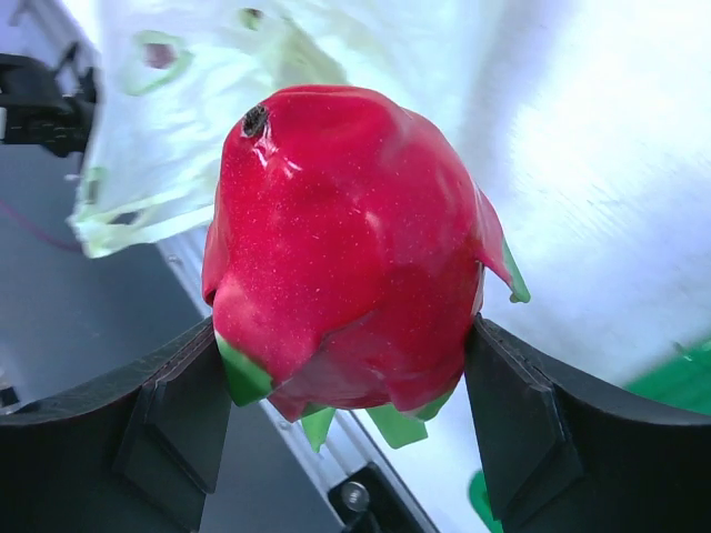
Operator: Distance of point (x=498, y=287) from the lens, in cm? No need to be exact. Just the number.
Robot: 38
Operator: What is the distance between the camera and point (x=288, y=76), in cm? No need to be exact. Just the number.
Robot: 33
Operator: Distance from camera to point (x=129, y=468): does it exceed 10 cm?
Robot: no
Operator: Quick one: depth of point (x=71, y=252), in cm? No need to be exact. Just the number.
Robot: 65
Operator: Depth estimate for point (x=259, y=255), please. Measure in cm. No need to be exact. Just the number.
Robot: 11
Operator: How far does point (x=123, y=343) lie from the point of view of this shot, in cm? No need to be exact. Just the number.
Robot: 60
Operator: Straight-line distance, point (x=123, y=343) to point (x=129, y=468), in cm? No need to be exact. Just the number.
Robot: 60
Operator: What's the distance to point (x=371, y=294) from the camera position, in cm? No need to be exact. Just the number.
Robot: 10
